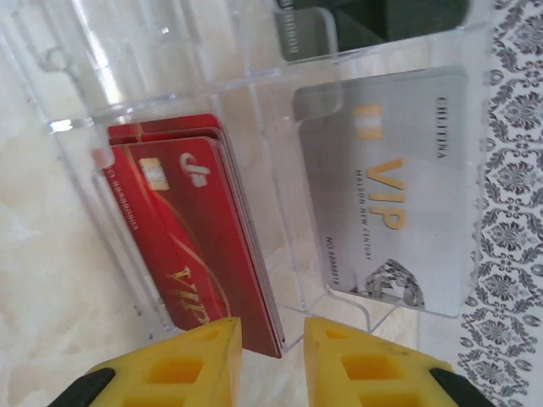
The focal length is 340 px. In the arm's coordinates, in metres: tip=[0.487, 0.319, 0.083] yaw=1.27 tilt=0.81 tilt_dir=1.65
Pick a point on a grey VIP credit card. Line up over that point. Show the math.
Grey VIP credit card: pixel (385, 158)
Going straight down, the gripper lands at: (200, 292)
Offset right in the picture: about 0.042 m
Offset up in the picture: about 0.048 m
Picture right, in the arm's axes = (cos(yaw), sin(yaw)) = (cos(1.27), sin(1.27)) = (0.296, 0.955)
Picture up, in the arm's axes = (-sin(yaw), cos(yaw)) = (-0.955, 0.296)
Move = offset right * picture right + offset up * picture up = 0.042 * (0.296, 0.955) + 0.048 * (-0.955, 0.296) = (-0.033, 0.054) m
Goal = tip + move = (0.487, 0.319) + (-0.033, 0.054) = (0.454, 0.373) m
Length of the move = sqrt((-0.033)^2 + 0.054^2) = 0.063 m
Lined up already (within 0.02 m)? 0.063 >= 0.02, so no
